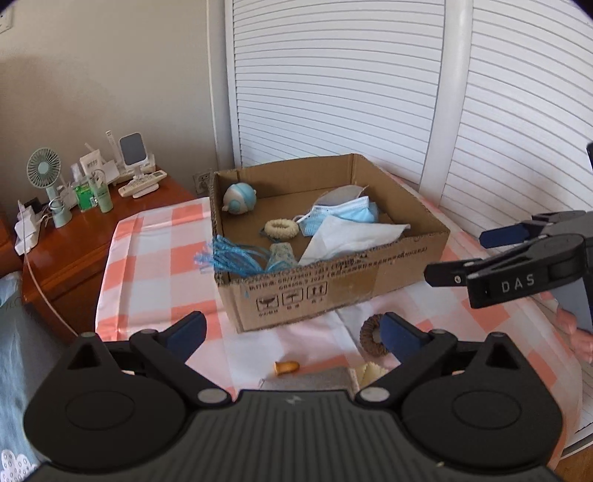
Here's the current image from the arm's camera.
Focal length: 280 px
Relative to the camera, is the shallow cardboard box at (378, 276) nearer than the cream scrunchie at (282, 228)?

yep

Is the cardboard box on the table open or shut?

The cardboard box is open at the top.

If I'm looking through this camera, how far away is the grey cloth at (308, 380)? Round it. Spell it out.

twenty-two centimetres

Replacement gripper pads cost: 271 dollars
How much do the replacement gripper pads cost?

271 dollars

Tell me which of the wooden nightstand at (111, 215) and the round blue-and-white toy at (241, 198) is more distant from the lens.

the wooden nightstand

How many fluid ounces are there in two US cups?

There are 16 US fluid ounces in two US cups.

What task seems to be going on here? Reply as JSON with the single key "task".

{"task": "sorting small items into or out of a container on a table"}

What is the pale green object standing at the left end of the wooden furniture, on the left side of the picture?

It is a small fan.

